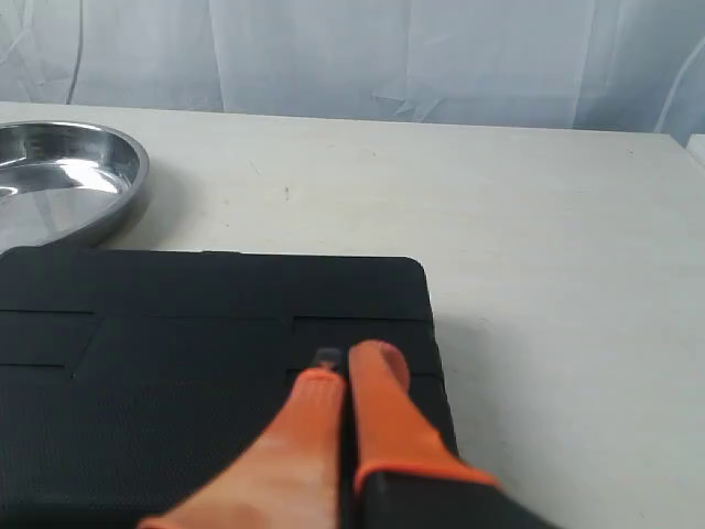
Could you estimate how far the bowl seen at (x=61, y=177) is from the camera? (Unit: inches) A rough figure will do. 21
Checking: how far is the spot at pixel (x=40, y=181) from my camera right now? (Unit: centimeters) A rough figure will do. 54
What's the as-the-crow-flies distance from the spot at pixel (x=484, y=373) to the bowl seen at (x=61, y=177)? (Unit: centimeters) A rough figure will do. 44
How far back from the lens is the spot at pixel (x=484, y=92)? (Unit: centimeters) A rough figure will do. 75
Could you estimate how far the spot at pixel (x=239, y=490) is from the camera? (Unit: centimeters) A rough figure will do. 7
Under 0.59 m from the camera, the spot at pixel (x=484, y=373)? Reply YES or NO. YES
